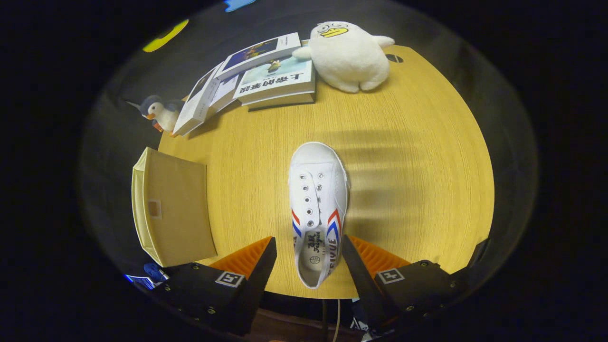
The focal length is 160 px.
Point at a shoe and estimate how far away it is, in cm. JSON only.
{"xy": [317, 174], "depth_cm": 21.5}
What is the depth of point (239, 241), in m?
0.29
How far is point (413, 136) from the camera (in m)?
0.24
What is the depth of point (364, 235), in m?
0.24
